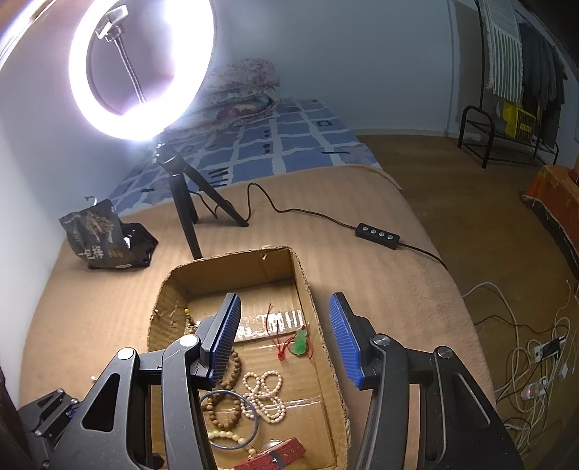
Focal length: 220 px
Give me the range from the camera to pixel (x=162, y=359). Reply in plain English.
From the viewpoint of this photo, pixel (x=162, y=359) is 2.5 inches away.

Pick the farther one: pixel (x=412, y=262) or pixel (x=305, y=390). Reply in plain English.
Ranking pixel (x=412, y=262) and pixel (x=305, y=390) by depth, the farther comes out as pixel (x=412, y=262).

Is pixel (x=142, y=175) further away from the camera than pixel (x=382, y=302)?
Yes

Tell me how far into the scene pixel (x=464, y=153) sits, measured from the camera. Reply in plain English.
From the lens, pixel (x=464, y=153) is about 44.9 inches away.

Find the depth of pixel (x=406, y=138). Reply in plain English.
Relative to the camera, pixel (x=406, y=138) sits at a depth of 53.4 inches.

